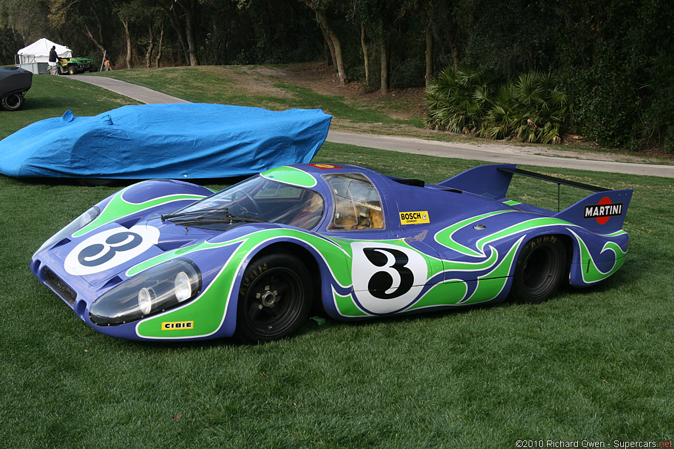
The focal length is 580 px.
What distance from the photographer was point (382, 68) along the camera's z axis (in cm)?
3278

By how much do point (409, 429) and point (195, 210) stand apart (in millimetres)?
2786

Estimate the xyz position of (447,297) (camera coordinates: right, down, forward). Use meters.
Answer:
(0.92, 0.61, 4.89)

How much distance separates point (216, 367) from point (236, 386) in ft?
0.91

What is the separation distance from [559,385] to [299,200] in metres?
2.43

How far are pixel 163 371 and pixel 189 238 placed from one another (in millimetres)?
1194

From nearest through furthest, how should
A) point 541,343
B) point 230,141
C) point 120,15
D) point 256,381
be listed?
1. point 256,381
2. point 541,343
3. point 230,141
4. point 120,15

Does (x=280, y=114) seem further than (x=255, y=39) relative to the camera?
No

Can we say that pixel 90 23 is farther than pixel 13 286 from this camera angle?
Yes

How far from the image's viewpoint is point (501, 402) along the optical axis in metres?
3.55

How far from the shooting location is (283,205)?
16.0ft

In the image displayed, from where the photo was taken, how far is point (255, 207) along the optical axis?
194 inches

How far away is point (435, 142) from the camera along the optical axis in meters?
20.6

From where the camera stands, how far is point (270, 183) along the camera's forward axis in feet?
16.9

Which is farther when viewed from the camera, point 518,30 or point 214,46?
point 214,46

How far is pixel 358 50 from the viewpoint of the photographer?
37938mm

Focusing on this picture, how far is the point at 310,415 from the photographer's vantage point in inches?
129

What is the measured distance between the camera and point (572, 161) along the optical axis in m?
16.7

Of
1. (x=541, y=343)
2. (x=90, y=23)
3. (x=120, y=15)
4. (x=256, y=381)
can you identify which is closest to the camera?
(x=256, y=381)

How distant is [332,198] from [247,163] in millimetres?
5552

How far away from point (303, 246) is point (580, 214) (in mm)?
3153

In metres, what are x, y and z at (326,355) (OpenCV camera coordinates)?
(-0.07, 0.91, 4.02)

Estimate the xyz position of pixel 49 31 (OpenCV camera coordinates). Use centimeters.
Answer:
(-2764, -1862, 5619)
